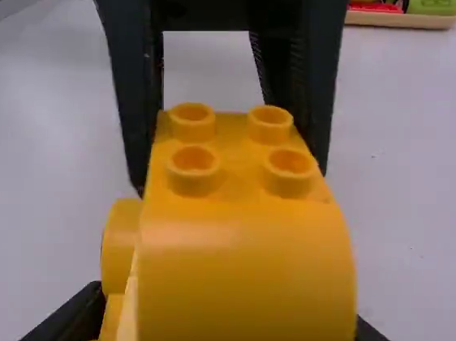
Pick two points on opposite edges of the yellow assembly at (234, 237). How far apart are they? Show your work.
Physical size: about 3.1 cm
Endpoints: (136, 237), (350, 237)
Size in pixels = 350 - 136 = 214 px
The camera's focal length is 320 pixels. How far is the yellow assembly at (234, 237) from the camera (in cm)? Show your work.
Distance from the camera = focal length * physical size / size in pixels = 320 * 3.1 / 214 = 4.6 cm
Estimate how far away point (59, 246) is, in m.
0.123
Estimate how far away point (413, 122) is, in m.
0.195
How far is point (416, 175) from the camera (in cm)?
15.9
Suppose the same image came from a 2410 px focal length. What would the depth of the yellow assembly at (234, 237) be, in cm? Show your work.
Distance from the camera = focal length * physical size / size in pixels = 2410 * 3.1 / 214 = 34.9 cm
